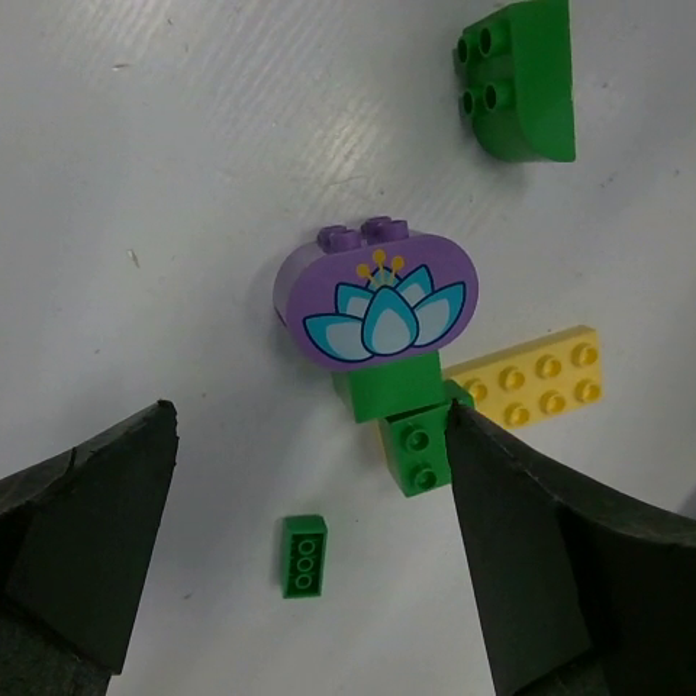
1. For the purple lego at pixel (x=380, y=296), the stationary target, which direction must the small green lego at pixel (x=512, y=54) be moved horizontally in the image?
left
2. To line up with the small green brick at pixel (x=402, y=384), does the gripper go right or left?
right
3. Picture-wise, does getting the small green lego at pixel (x=512, y=54) to the purple lego at pixel (x=380, y=296) require moving it down or up?
down
4. which way does the small green lego at pixel (x=512, y=54) move in the image to get to the small green brick at pixel (x=402, y=384), up or down?
down
